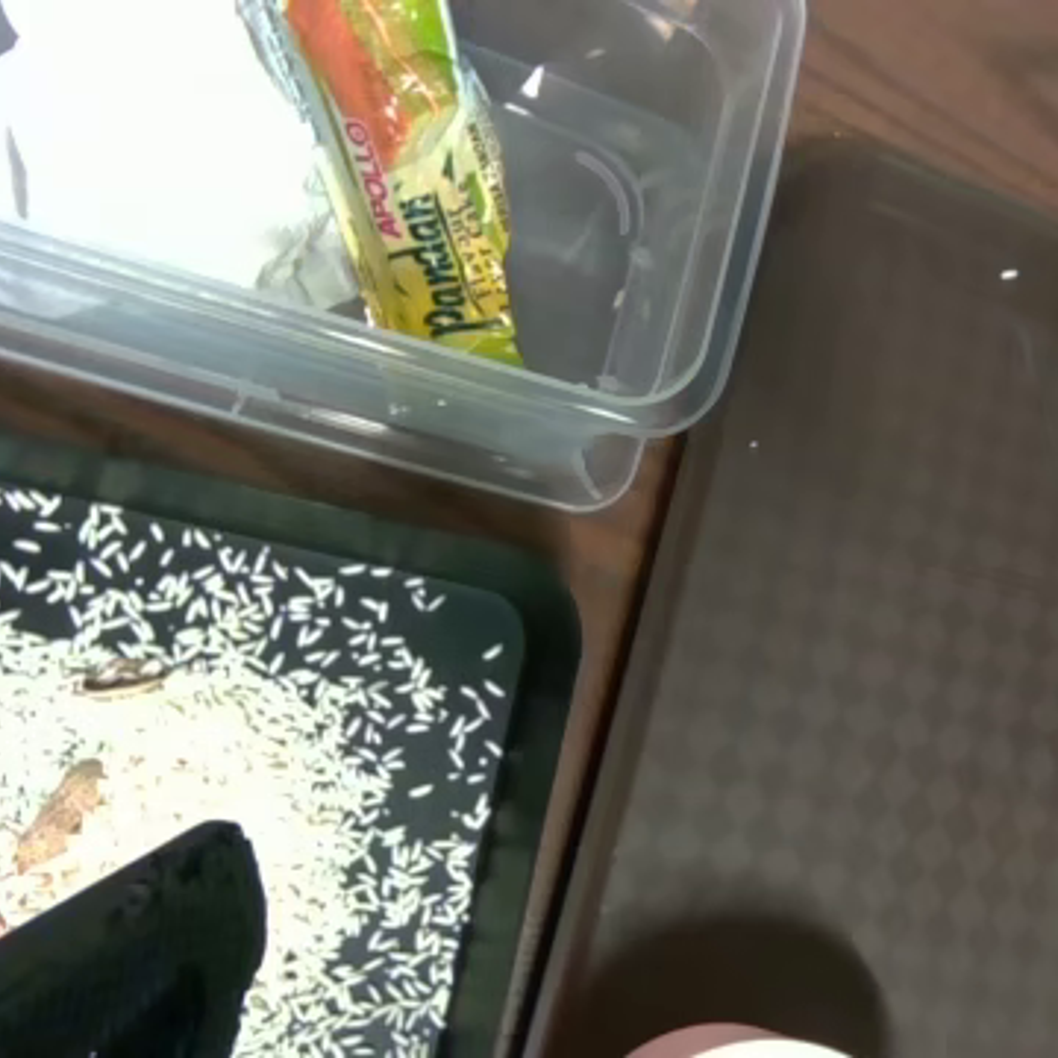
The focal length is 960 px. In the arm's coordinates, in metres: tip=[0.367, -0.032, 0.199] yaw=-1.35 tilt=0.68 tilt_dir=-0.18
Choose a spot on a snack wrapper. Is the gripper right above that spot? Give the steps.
Snack wrapper: at (360, 57)
Spot straight below the gripper: (464, 742)
Error right in the image ~ -0.041 m
Error up in the image ~ 0.184 m
Image right, in the arm's axes = (cos(yaw), sin(yaw)) = (cos(-1.35), sin(-1.35)) = (0.219, -0.976)
Image up, in the arm's axes = (-sin(yaw), cos(yaw)) = (0.976, 0.219)
Move = error right * image right + error up * image up = -0.041 * (0.219, -0.976) + 0.184 * (0.976, 0.219) = (0.171, 0.080) m
Goal = tip + move = (0.367, -0.032) + (0.171, 0.080) = (0.538, 0.048) m
Distance to move = sqrt(0.171**2 + 0.080**2) = 0.189 m
Lined up (within 0.02 m)? 0.189 >= 0.02, so no
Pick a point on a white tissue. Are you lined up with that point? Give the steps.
White tissue: at (139, 148)
Spot straight below the gripper: (464, 742)
Error right in the image ~ -0.101 m
Error up in the image ~ 0.168 m
Image right, in the arm's axes = (cos(yaw), sin(yaw)) = (cos(-1.35), sin(-1.35)) = (0.219, -0.976)
Image up, in the arm's axes = (-sin(yaw), cos(yaw)) = (0.976, 0.219)
Move = error right * image right + error up * image up = -0.101 * (0.219, -0.976) + 0.168 * (0.976, 0.219) = (0.142, 0.135) m
Goal = tip + move = (0.367, -0.032) + (0.142, 0.135) = (0.509, 0.103) m
Distance to move = sqrt(0.142**2 + 0.135**2) = 0.196 m
Lined up (within 0.02 m)? 0.196 >= 0.02, so no
